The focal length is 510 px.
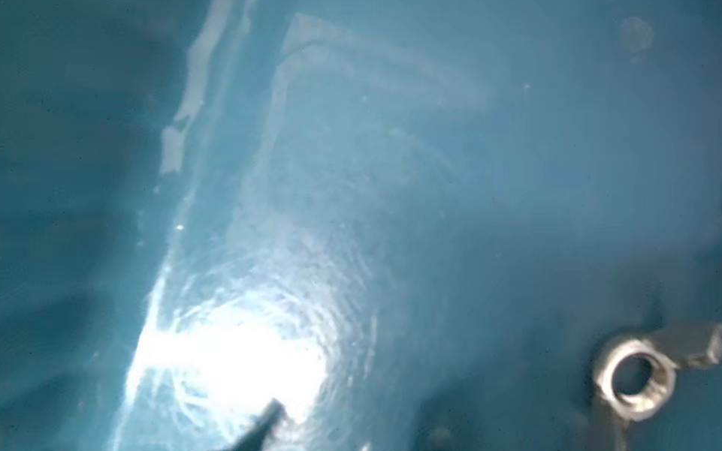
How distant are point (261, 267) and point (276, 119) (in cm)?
2.9

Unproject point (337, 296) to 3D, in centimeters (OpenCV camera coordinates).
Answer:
(-0.4, 1.4, 10.8)

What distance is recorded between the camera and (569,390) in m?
0.104

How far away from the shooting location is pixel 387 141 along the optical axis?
4.05 inches

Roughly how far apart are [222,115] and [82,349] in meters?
0.049

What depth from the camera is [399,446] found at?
10.9 centimetres

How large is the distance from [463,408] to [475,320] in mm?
18

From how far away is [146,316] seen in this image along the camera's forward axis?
110 millimetres

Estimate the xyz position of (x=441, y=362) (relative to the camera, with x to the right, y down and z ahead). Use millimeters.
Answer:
(18, 27, 107)

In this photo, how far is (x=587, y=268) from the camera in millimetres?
101

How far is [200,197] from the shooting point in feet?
0.350

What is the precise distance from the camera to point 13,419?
0.093 meters

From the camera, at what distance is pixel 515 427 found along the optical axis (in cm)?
10.6

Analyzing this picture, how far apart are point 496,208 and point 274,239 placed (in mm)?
46
